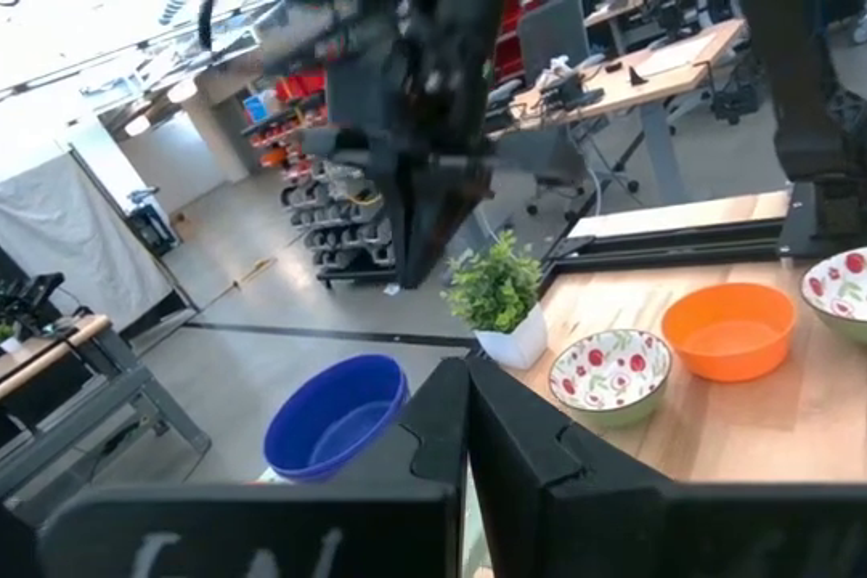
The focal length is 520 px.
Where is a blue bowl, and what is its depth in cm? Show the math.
Location: (344, 407)
Opposite edges: (272, 468), (396, 363)
Apparent span = sqrt((396 - 272)^2 + (468 - 363)^2) = 162 px
True span: about 12.5 cm
Distance from the camera = focal length * true span / apparent span = 520 * 12.5 / 162 = 40.1 cm
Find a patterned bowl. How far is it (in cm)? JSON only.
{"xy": [607, 374], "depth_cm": 56.9}
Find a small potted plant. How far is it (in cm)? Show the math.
Location: (490, 296)
Opposite edges: (472, 328), (540, 277)
Apparent span = sqrt((540 - 472)^2 + (328 - 277)^2) = 85 px
True span: about 10.4 cm
Distance from the camera = focal length * true span / apparent span = 520 * 10.4 / 85 = 63.6 cm
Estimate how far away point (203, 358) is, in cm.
374.7
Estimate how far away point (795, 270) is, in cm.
59.9
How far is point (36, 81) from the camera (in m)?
4.119
